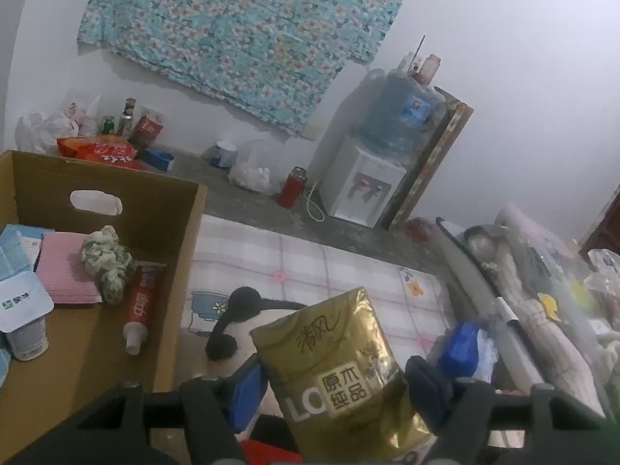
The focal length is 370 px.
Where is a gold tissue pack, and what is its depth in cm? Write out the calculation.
Position in the image: (341, 379)
Edge pixels: (283, 412), (396, 362)
Span in pixels = √((396 − 283)² + (412 − 362)²) = 124 px
True span ≈ 4.5 cm
Depth = focal length × true span / span in pixels = 370 × 4.5 / 124 = 13.4 cm
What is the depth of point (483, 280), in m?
0.625
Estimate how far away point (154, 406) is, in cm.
8.4
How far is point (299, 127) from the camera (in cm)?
161.9
